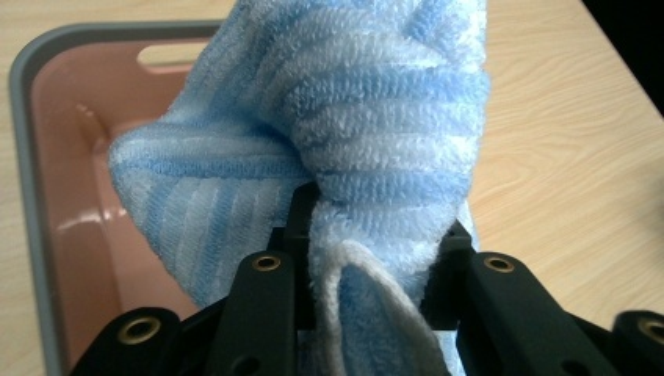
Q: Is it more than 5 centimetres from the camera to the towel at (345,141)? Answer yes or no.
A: Yes
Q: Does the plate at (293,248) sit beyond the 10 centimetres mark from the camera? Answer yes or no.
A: Not in view
